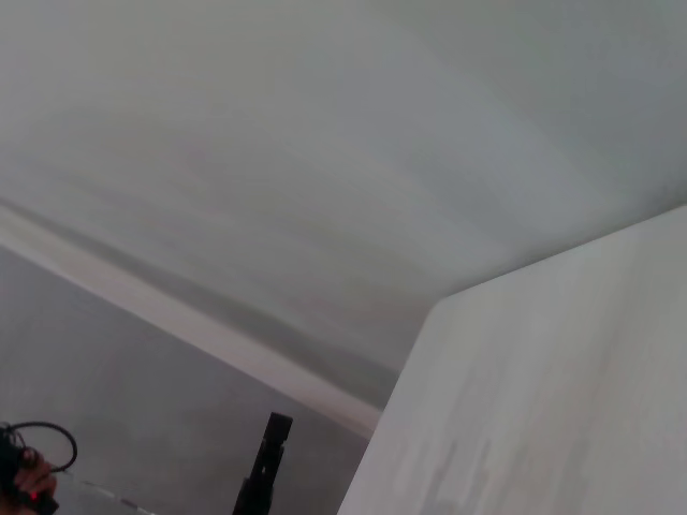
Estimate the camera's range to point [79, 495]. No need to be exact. 151 cm
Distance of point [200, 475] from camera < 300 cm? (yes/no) Yes
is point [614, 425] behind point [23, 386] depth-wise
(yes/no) No
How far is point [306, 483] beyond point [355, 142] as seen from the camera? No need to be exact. 97 cm
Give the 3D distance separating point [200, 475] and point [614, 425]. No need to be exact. 132 cm
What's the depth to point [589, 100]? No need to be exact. 45 cm
